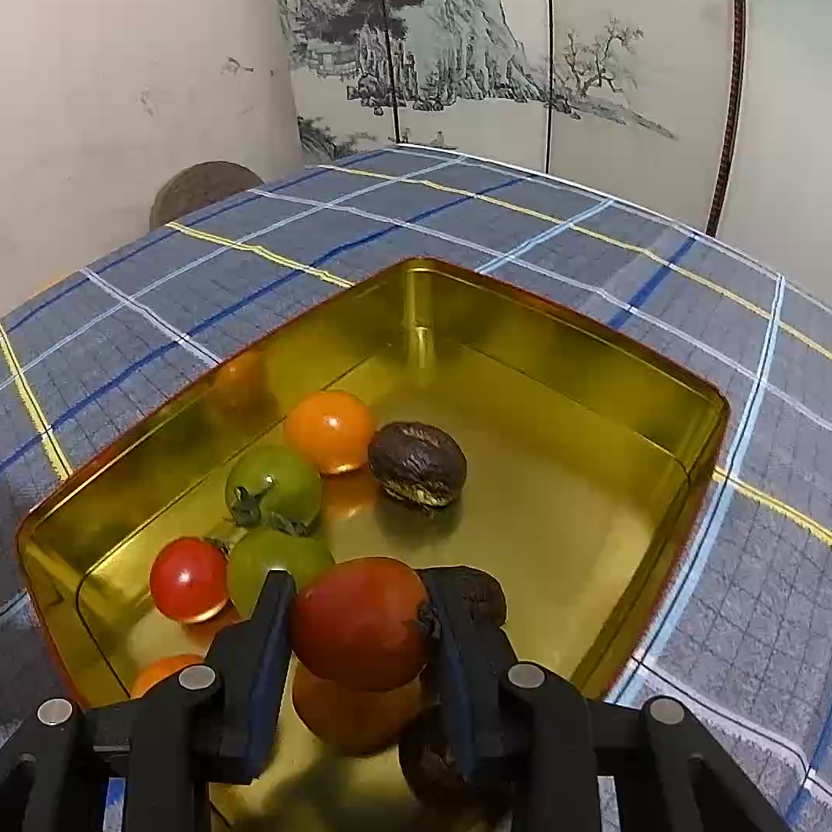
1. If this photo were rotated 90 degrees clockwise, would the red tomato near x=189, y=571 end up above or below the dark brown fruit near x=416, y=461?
above
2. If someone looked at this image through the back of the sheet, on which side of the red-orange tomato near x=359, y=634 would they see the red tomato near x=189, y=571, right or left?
right
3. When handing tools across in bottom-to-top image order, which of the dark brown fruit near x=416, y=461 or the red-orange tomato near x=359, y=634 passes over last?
the dark brown fruit
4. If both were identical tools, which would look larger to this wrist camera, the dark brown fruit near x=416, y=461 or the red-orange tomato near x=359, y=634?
the red-orange tomato
